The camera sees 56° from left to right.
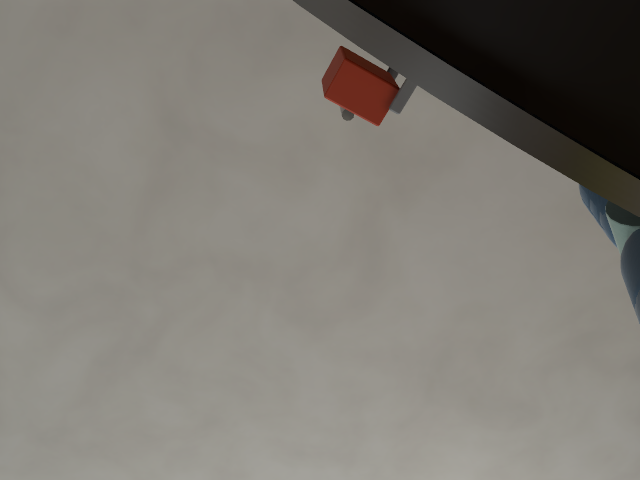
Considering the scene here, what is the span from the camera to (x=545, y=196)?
180.1 centimetres

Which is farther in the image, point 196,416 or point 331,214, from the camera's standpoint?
point 196,416

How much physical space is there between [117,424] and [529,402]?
4.816ft

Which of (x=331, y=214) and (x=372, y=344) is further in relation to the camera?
(x=372, y=344)

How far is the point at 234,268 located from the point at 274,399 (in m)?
0.54

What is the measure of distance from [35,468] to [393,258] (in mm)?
1537

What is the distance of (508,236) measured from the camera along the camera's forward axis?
1858 millimetres

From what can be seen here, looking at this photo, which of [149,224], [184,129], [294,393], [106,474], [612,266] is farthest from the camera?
[106,474]

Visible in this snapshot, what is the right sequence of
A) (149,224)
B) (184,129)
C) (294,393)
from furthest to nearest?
(294,393) > (149,224) > (184,129)

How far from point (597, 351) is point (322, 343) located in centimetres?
94.2

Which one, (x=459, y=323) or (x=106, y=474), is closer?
(x=459, y=323)

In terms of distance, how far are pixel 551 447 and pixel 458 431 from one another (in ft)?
1.22

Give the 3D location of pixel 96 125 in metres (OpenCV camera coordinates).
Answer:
(-0.613, -0.314, 1.661)

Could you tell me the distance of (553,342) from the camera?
80.55 inches

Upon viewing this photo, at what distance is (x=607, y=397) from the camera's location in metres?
2.16

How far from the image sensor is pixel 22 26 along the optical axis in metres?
1.54

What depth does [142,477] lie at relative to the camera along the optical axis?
226.8 centimetres

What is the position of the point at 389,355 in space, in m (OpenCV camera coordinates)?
(0.235, 0.391, 2.048)

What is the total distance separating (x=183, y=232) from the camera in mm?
1816

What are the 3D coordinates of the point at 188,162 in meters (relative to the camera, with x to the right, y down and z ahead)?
(-0.373, -0.220, 1.717)

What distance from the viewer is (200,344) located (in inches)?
78.84

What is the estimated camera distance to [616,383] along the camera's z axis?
2136mm

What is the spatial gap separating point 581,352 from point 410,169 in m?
0.92
